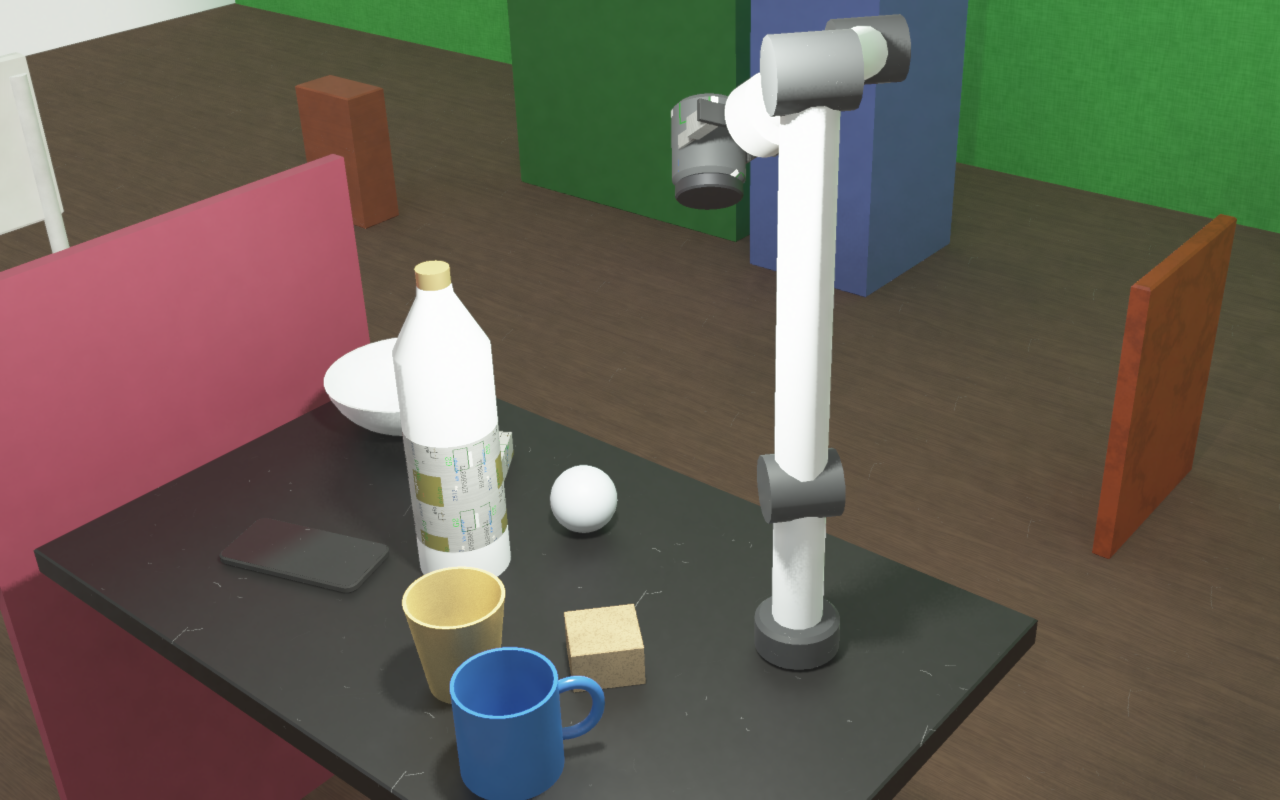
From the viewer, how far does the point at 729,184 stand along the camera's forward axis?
55.14 inches

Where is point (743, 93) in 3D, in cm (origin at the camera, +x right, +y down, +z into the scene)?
(9.6, -28.5, 132.4)

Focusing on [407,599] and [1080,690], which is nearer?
[407,599]

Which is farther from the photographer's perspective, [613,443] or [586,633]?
[613,443]

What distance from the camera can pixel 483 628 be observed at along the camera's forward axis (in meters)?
1.165

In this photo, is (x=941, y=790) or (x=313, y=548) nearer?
(x=313, y=548)

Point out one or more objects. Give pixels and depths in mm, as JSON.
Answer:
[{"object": "cup", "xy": [453, 607], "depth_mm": 1235}, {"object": "mug", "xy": [519, 739], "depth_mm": 1077}]

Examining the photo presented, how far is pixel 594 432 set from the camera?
2822 millimetres

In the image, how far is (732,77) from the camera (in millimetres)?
3426

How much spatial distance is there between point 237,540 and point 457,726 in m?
0.429

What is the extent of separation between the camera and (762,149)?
4.398 ft

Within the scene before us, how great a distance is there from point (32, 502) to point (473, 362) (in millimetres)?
584

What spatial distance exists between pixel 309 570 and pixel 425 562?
115 millimetres

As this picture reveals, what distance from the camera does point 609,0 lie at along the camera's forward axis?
3.582 meters

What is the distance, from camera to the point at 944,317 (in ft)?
10.550

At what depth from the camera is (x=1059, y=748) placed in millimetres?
2009

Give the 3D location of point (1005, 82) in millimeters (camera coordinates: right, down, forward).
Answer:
(998, -867, 3889)

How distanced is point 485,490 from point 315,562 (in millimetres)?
199
